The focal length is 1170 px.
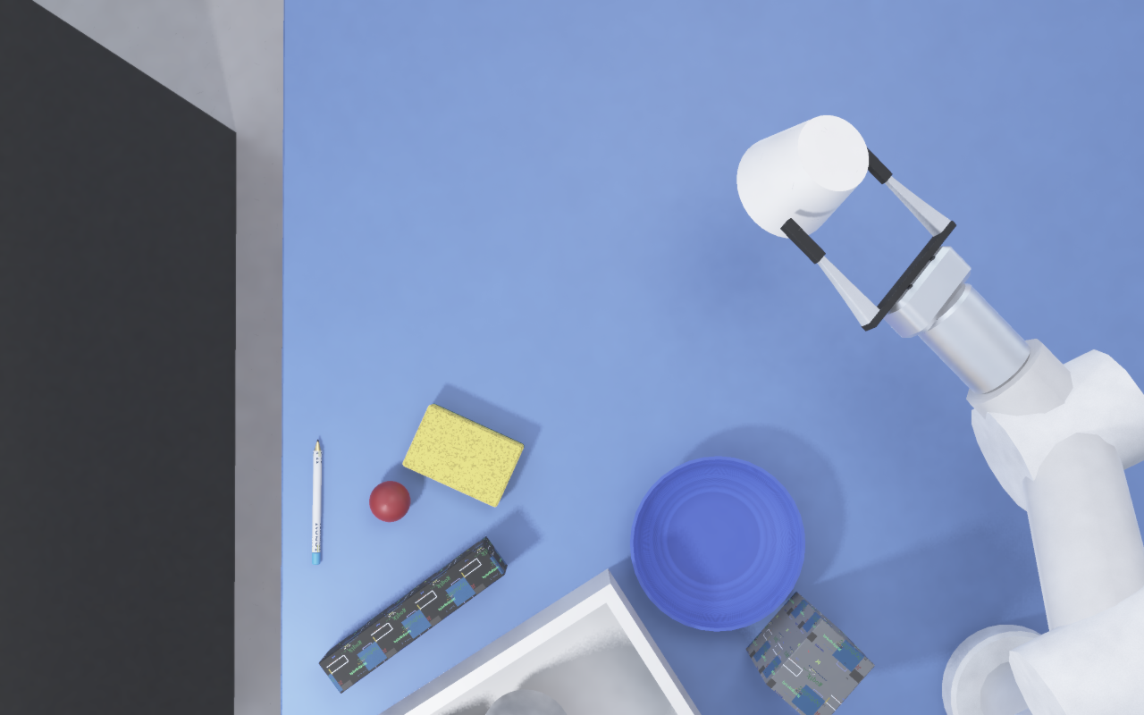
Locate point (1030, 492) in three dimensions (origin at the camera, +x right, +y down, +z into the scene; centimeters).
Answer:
(35.5, 10.4, 90.5)

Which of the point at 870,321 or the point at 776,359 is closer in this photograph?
the point at 870,321

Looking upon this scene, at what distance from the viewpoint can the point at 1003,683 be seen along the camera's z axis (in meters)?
1.084

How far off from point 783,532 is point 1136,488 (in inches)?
13.93

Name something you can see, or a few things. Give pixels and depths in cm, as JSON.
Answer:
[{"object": "bowl", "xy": [718, 543], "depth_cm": 114.9}, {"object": "cup", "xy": [802, 173], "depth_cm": 88.2}]

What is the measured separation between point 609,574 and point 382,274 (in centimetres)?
36.8

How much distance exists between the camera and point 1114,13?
1.150 m

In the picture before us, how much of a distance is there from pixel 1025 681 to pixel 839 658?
0.746 ft

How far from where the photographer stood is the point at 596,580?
1.131 metres

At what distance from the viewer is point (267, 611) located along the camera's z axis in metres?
2.071

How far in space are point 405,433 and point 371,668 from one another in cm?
22.5

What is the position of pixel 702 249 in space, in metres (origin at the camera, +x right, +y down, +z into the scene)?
(0.128, -0.106, 1.151)

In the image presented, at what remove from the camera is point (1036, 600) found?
1.154 metres

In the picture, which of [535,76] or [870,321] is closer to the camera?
[870,321]

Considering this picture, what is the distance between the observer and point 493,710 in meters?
1.065

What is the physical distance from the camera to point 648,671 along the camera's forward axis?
3.776 feet

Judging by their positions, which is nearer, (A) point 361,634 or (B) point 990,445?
(B) point 990,445

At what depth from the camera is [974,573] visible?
1.153m
